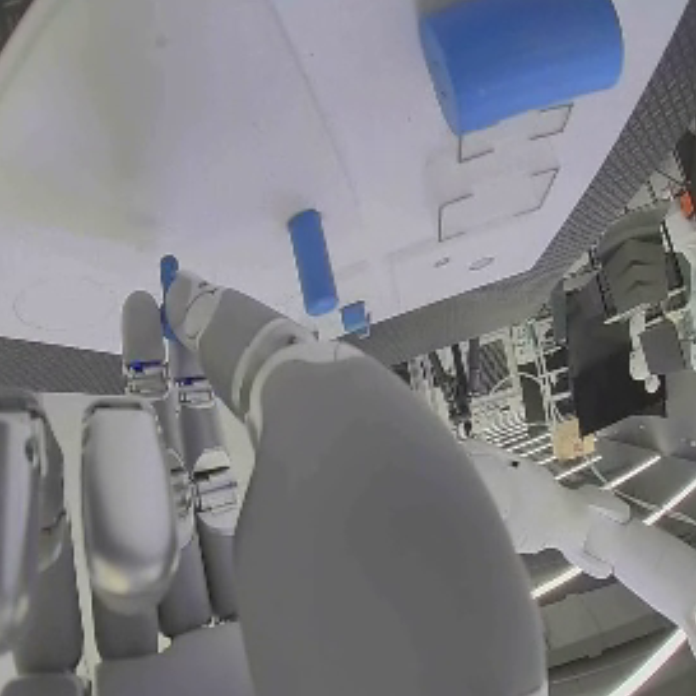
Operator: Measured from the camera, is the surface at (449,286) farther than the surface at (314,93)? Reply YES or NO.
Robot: YES
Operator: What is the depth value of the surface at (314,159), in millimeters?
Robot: About 142 mm
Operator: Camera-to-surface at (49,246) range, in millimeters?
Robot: About 116 mm
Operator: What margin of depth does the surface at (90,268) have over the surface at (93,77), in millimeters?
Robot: About 73 mm
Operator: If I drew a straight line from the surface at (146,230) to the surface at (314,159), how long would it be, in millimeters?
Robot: About 81 mm
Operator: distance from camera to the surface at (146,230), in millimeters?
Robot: About 141 mm
